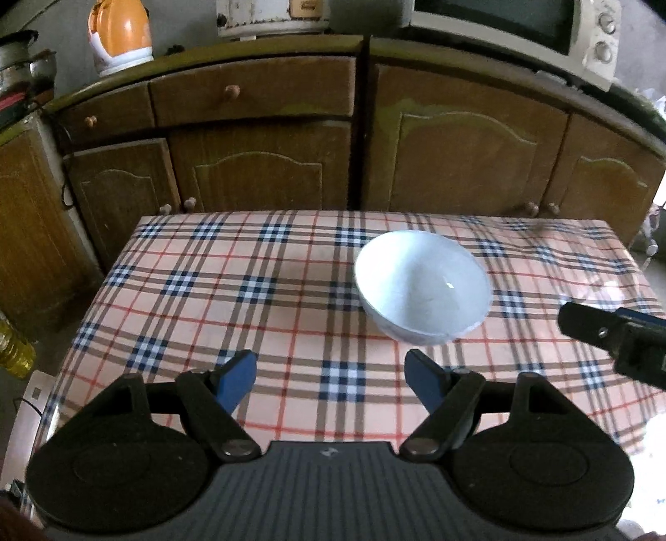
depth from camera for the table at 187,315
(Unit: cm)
30.9

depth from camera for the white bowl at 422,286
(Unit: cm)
31.8

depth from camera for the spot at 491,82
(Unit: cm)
37.8

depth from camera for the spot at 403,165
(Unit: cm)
51.6

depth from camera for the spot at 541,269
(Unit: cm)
36.5

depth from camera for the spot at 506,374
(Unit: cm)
26.7

